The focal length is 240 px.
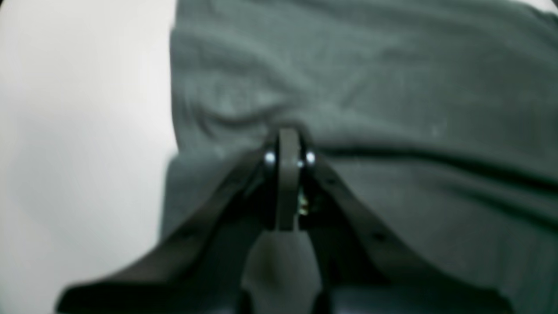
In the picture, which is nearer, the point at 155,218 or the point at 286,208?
the point at 286,208

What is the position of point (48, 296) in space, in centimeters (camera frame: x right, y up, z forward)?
(-17.4, -10.5, 17.7)

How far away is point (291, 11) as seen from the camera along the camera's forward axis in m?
0.225

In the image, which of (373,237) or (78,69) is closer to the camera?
(373,237)

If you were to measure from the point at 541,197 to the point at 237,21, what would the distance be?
12.30 inches

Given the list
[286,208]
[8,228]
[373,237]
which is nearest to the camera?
[373,237]

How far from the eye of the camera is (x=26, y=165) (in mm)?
192

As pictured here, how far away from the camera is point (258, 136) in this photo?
201 mm

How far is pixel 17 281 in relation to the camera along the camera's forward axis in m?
0.178

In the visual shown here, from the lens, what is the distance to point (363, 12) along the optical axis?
0.748ft

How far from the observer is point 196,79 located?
20.9 centimetres

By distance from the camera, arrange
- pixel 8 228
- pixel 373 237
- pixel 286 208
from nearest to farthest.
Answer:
pixel 373 237 < pixel 286 208 < pixel 8 228

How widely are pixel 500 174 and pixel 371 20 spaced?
182 mm

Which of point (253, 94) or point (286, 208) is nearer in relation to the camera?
point (286, 208)

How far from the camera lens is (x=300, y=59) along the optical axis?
21.6 cm

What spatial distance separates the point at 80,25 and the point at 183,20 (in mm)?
94

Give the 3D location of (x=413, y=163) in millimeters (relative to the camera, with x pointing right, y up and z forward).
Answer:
(116, -5, 202)

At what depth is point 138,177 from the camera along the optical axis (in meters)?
0.195

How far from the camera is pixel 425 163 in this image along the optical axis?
0.202 m

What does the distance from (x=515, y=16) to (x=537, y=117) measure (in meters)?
0.109

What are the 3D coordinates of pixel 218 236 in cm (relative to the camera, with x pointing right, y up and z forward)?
(-1.7, -2.2, 6.5)

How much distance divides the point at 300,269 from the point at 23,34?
31.5 cm
